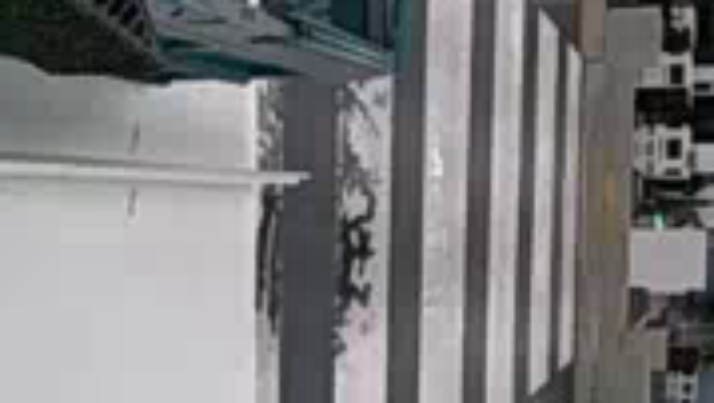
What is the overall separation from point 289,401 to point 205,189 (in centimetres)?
177.5

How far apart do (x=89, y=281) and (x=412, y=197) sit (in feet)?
8.603

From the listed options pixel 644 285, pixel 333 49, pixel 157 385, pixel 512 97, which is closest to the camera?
pixel 333 49

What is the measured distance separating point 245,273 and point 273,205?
1.556 metres

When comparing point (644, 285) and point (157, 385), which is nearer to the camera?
point (157, 385)

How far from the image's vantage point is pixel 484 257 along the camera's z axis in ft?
13.052

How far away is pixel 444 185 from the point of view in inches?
135.10

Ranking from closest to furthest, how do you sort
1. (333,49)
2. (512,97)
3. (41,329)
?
(333,49) → (41,329) → (512,97)

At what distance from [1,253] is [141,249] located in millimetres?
104

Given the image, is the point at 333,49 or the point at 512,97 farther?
the point at 512,97

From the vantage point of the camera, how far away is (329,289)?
8.177 feet

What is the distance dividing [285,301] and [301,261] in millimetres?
137

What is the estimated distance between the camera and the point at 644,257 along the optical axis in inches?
329.66

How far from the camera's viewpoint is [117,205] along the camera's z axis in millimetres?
514

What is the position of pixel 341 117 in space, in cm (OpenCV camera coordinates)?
(-3.8, -23.8, 255.7)

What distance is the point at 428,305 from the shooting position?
328.7 centimetres

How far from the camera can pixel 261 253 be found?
2139mm

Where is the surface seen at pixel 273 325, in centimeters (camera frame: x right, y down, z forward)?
(-20.4, 31.4, 219.6)

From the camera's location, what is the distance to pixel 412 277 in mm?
3100

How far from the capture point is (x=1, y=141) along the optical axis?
1.470 feet

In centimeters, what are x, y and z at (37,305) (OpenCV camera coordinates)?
(-16.0, 5.4, 45.7)

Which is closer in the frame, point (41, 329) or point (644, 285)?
point (41, 329)

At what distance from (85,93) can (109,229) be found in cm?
7.6
